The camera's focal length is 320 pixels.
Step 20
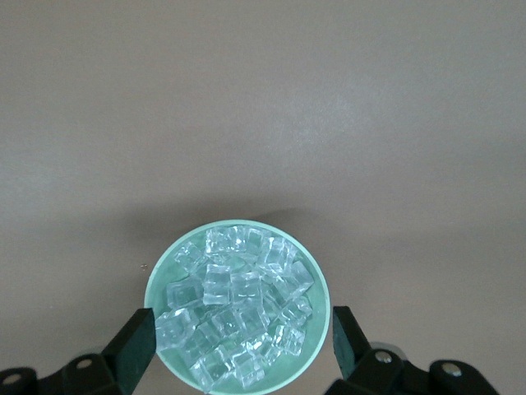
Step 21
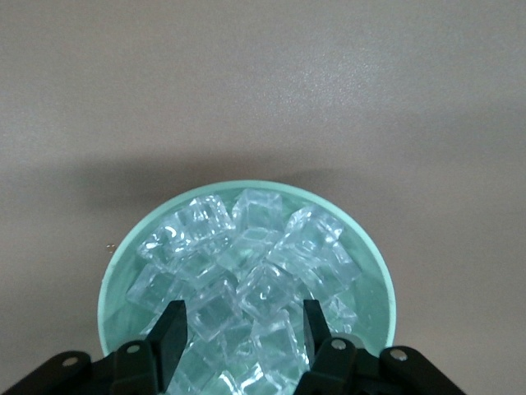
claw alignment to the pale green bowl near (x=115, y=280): Left by 5.7 centimetres / up by 2.5 centimetres.
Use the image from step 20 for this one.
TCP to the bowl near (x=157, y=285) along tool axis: 7.1 centimetres.
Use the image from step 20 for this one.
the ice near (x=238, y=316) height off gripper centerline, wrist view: Down by 4.3 centimetres.
